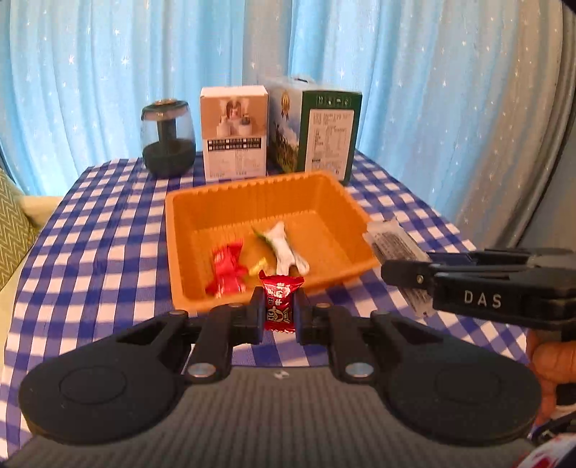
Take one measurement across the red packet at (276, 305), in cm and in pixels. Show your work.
Actual size ≈ 3.1 cm
Endpoints: (272, 330), (281, 275)
Size in pixels = √((281 − 272)² + (330 − 275)²) = 56 px
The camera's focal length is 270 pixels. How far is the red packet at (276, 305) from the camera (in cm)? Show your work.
Distance = focal length × actual size / size in pixels = 270 × 3.1 / 56 = 14.9 cm
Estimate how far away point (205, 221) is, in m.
0.418
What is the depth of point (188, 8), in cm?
54.4
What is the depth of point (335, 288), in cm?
35.5
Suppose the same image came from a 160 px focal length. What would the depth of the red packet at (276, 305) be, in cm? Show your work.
Distance = focal length × actual size / size in pixels = 160 × 3.1 / 56 = 8.9 cm
